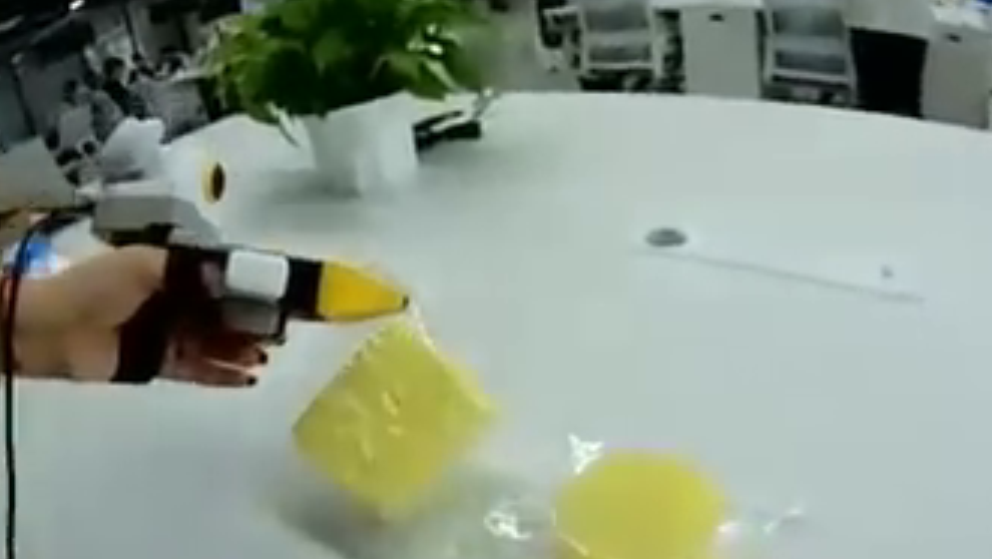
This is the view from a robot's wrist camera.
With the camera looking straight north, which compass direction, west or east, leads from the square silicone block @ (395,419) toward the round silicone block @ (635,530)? East
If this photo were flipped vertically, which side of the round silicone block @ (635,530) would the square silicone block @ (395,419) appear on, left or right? Left
